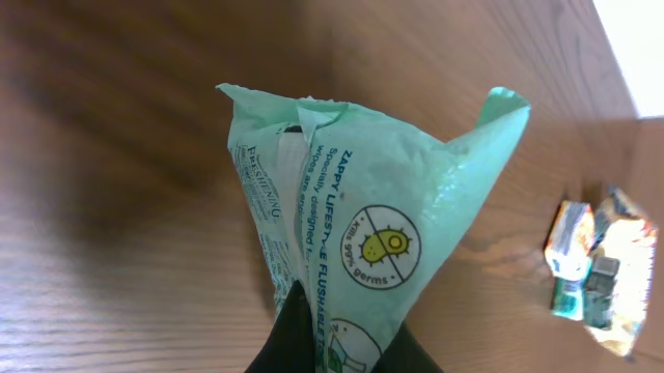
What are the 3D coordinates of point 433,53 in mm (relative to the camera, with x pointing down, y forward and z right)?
(-87, 221, 69)

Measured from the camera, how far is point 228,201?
14.0 centimetres

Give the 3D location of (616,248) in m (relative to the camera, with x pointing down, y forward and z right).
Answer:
(0.079, 0.417, 0.361)

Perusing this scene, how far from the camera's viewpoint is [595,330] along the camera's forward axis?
42.1 cm

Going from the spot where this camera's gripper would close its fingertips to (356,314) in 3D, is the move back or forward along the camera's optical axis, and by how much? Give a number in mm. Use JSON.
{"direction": "back", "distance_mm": 18}

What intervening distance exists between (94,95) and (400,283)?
111 mm

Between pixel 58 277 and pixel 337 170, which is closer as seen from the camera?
pixel 337 170

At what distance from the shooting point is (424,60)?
216 mm

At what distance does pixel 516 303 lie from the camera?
0.34 metres

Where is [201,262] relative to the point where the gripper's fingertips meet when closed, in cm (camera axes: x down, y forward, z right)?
(-0.4, 4.0, -5.1)

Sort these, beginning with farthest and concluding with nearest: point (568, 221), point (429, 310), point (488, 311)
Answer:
point (568, 221), point (488, 311), point (429, 310)

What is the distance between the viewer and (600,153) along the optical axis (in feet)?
1.65

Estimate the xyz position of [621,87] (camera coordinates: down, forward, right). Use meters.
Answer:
(-0.161, 0.550, 0.484)

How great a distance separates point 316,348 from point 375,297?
0.02m

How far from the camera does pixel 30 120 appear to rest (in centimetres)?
9.9

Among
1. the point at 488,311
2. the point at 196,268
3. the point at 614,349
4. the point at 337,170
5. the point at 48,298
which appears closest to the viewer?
the point at 337,170

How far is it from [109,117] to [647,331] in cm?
91.8

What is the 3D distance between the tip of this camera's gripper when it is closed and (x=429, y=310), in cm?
17.2

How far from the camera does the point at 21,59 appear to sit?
3.83 inches

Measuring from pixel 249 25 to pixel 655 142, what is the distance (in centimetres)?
97.1

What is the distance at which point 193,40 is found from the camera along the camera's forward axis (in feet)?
0.42

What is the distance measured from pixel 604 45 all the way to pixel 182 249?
598 millimetres

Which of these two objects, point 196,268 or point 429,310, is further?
point 429,310

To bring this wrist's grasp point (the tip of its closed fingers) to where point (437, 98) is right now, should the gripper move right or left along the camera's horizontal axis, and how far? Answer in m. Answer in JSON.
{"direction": "right", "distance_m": 0.074}

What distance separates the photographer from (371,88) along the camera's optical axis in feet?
0.62

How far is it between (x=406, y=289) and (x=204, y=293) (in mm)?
93

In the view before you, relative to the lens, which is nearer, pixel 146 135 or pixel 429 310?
pixel 146 135
